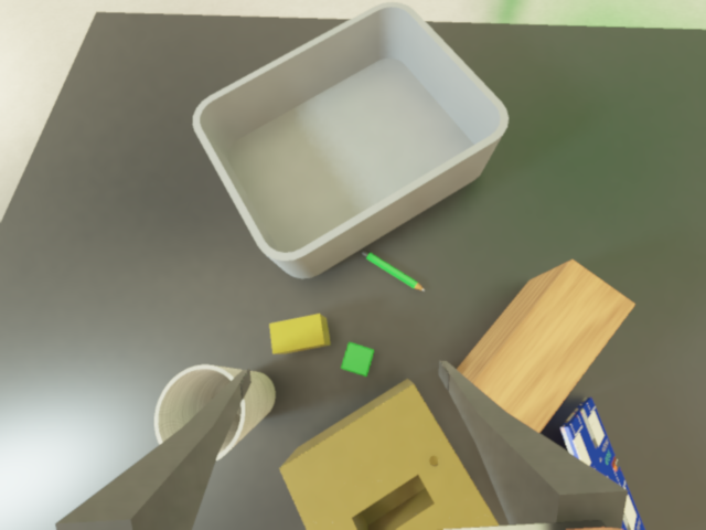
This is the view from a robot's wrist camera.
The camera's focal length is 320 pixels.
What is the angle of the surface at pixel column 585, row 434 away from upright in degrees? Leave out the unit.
42
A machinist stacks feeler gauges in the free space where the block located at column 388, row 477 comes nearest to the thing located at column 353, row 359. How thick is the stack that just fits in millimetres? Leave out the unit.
26
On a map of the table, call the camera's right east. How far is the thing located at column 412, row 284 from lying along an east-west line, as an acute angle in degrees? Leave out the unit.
34
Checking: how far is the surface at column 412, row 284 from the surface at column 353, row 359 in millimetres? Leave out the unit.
112
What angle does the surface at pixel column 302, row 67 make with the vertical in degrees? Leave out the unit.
0
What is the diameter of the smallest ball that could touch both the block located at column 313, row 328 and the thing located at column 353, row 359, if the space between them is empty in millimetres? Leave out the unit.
22
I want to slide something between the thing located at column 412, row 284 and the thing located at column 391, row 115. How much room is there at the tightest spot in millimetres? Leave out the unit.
5
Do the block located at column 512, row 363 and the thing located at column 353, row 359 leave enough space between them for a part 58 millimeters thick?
yes
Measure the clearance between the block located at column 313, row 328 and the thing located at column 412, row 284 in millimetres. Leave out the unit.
88
